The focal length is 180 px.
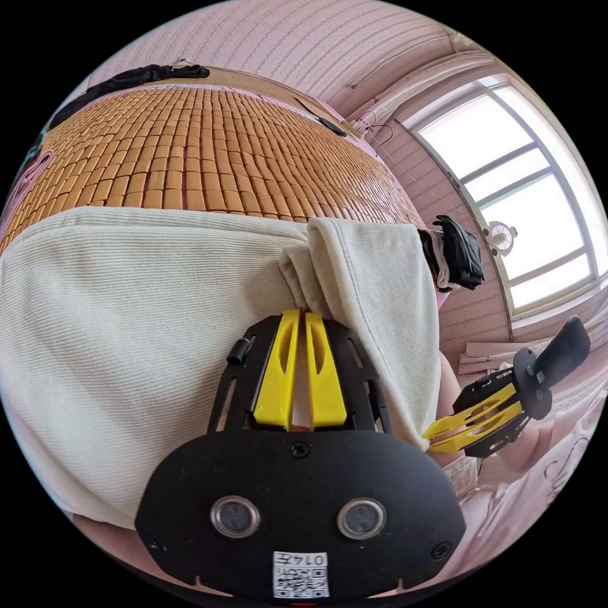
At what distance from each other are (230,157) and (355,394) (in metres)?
0.31

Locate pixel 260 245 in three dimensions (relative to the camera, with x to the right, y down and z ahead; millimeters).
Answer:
(-39, -56, 146)

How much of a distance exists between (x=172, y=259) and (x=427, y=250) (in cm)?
70.4

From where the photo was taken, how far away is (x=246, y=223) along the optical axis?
0.14m

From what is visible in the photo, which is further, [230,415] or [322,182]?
[322,182]

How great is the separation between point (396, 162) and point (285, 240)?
1.73m

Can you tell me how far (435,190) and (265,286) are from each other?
161.9cm

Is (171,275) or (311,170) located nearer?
(171,275)

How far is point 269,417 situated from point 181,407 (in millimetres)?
63

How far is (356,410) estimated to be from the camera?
0.206 feet

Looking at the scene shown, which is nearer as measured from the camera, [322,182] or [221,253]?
[221,253]

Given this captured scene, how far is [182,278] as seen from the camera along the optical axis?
9.9 centimetres

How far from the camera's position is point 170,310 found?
0.298ft

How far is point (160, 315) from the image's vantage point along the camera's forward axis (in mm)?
85

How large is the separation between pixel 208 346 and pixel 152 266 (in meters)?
0.06

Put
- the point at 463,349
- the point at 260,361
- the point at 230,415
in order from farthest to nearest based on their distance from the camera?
the point at 463,349 > the point at 260,361 > the point at 230,415

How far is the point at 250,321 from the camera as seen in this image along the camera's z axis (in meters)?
0.13

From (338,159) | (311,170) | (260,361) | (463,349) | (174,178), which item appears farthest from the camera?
(463,349)

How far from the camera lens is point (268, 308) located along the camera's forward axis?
14.1 centimetres

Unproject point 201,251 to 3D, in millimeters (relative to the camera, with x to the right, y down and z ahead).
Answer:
(-73, -41, 108)

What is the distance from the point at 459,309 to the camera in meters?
1.09

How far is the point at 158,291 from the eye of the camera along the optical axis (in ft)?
0.28

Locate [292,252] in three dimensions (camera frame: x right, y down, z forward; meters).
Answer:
(-0.011, -0.046, 0.138)
